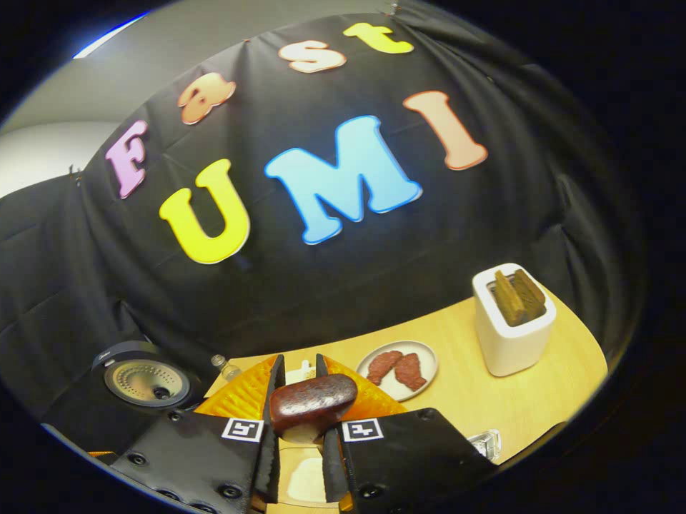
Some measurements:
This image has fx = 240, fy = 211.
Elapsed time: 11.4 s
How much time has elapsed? The elapsed time is 11.4 s.
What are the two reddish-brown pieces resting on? A white plate
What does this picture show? A gripper holds a dark brown, rounded object over a light wooden table with food on it, in front of a black curtain with colorful letters.
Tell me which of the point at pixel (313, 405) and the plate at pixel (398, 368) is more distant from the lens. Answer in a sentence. Comparing the plate at pixel (398, 368) and the point at pixel (313, 405), the more distant object is the plate.
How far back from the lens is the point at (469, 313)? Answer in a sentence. The range from the camera to the point at (469, 313) is 22.0 inches.
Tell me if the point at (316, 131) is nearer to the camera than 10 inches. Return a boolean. False
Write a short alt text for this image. Fisheye view of a robotic gripper at a table, with a black curtain behind it.
